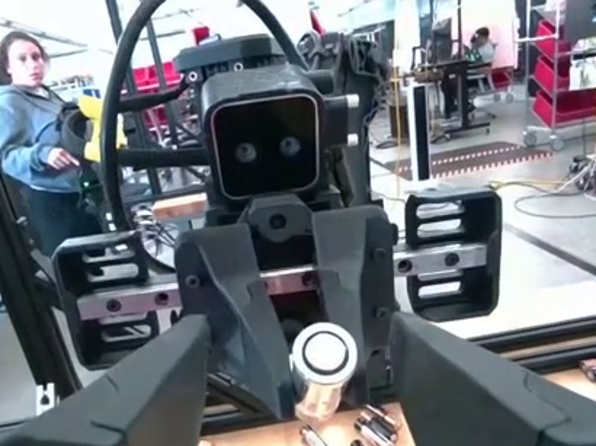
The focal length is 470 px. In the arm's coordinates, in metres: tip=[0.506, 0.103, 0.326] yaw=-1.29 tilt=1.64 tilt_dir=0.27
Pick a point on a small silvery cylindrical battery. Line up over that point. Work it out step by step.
Small silvery cylindrical battery: pixel (323, 356)
Spot straight below the gripper: (303, 350)
Error right in the picture ≈ 0.004 m
Error up in the picture ≈ -0.004 m
Picture right, in the arm's axes = (cos(yaw), sin(yaw)) = (cos(-1.29), sin(-1.29)) = (0.277, -0.961)
Picture up, in the arm's axes = (-sin(yaw), cos(yaw)) = (0.961, 0.277)
Move = error right · picture right + error up · picture up = 0.004 · (0.277, -0.961) + (-0.004) · (0.961, 0.277) = (-0.003, -0.005) m
Goal = tip + move = (0.506, 0.103) + (-0.003, -0.005) = (0.503, 0.098) m
Distance to move = √((-0.003)² + (-0.005)²) = 0.006 m
Lined up before moving (within 0.02 m)? 0.006 < 0.02, so yes
